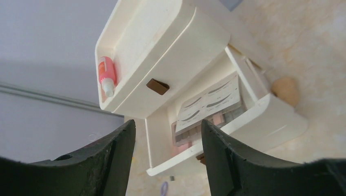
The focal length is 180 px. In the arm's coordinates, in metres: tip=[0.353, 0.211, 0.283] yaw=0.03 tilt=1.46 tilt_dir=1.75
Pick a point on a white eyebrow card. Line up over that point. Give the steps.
White eyebrow card: pixel (210, 98)
Where the gripper would land: (294, 159)
Error right in the picture ≈ -0.073 m
Error up in the picture ≈ 0.109 m
Picture right, in the arm's axes = (cos(yaw), sin(yaw)) = (cos(0.03), sin(0.03)) = (1.000, 0.030)
Picture up, in the arm's axes = (-sin(yaw), cos(yaw)) = (-0.030, 1.000)
Move = error right * picture right + error up * picture up = -0.073 * (1.000, 0.030) + 0.109 * (-0.030, 1.000) = (-0.076, 0.107) m
New position = tip + move = (0.353, 0.211) + (-0.076, 0.107) = (0.277, 0.318) m
Distance to move = sqrt((-0.076)^2 + 0.107^2) = 0.131 m
Lined up to begin with (within 0.02 m)? 0.131 >= 0.02, so no
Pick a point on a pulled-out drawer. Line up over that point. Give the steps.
Pulled-out drawer: pixel (277, 118)
Where the gripper would land: (294, 159)
Error right in the picture ≈ 0.031 m (measured in the arm's xy plane; from this camera angle, the point appears left of the landing spot)
Error up in the picture ≈ 0.034 m
Picture right, in the arm's axes = (cos(yaw), sin(yaw)) = (cos(0.03), sin(0.03)) = (1.000, 0.030)
Picture up, in the arm's axes = (-sin(yaw), cos(yaw)) = (-0.030, 1.000)
Move = error right * picture right + error up * picture up = 0.031 * (1.000, 0.030) + 0.034 * (-0.030, 1.000) = (0.030, 0.035) m
New position = tip + move = (0.353, 0.211) + (0.030, 0.035) = (0.383, 0.246) m
Distance to move = sqrt(0.030^2 + 0.035^2) = 0.046 m
Lined up to begin with (within 0.02 m)? 0.046 >= 0.02, so no
